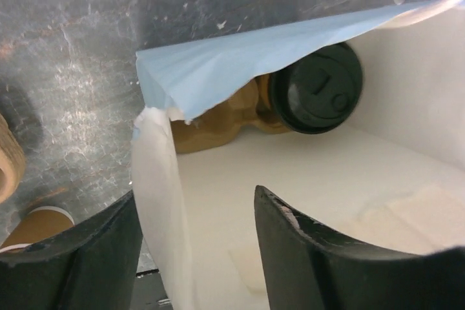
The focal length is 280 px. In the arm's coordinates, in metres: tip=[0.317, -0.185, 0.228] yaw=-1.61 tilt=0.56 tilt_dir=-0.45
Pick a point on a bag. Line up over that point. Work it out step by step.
Bag: pixel (392, 156)
Going straight down, the gripper lands at: (157, 109)
Offset right in the image ~ 0.178 m
Offset up in the image ~ -0.013 m
Image right, in the arm's axes = (cos(yaw), sin(yaw)) = (cos(-1.61), sin(-1.61)) = (-0.039, -0.999)
Image up, in the arm's axes = (-sin(yaw), cos(yaw)) = (0.999, -0.039)
Move = offset right * image right + offset up * image up = 0.178 * (-0.039, -0.999) + (-0.013) * (0.999, -0.039) = (-0.020, -0.177) m
New position = tip + move = (0.317, -0.185) + (-0.020, -0.177) = (0.297, -0.362) m
Length of the move = sqrt((-0.020)**2 + (-0.177)**2) = 0.178 m
Lined up to begin with (within 0.02 m)? 0.178 >= 0.02, so no
